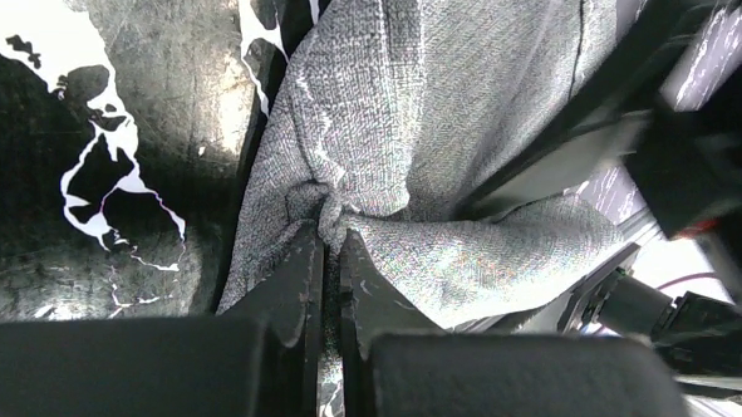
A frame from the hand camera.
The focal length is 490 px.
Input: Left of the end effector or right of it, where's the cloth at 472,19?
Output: right
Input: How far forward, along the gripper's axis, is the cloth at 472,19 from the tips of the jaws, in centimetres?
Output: 6.8 cm
